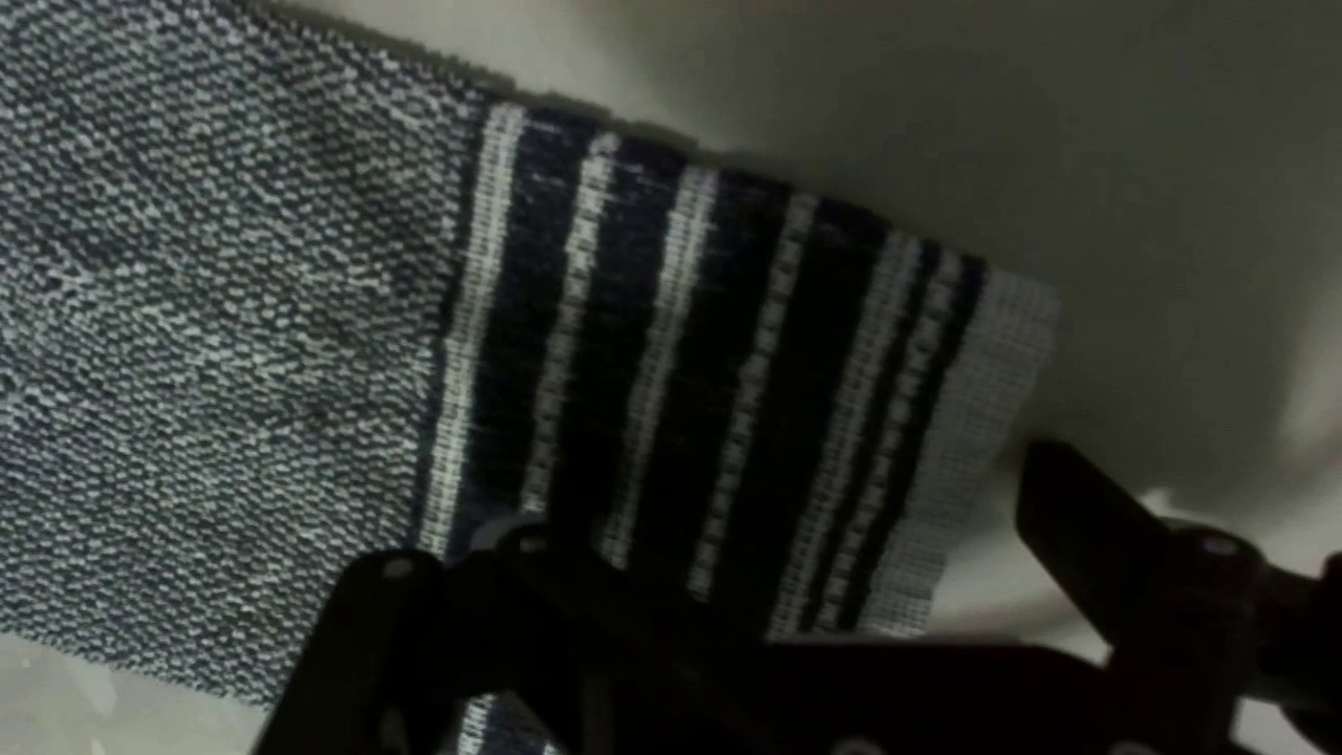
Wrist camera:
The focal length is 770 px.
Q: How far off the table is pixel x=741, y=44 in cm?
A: 0.0
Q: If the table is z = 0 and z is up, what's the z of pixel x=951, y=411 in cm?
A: 1.8
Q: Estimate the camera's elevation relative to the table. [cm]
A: 16.1
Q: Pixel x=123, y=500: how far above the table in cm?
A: 1.7
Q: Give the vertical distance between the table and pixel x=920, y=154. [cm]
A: 0.0
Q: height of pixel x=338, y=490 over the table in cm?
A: 1.6
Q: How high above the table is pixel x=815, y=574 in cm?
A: 1.6
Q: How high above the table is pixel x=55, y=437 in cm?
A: 1.7
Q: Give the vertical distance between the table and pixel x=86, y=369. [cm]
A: 1.6
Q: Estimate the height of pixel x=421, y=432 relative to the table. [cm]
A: 1.5
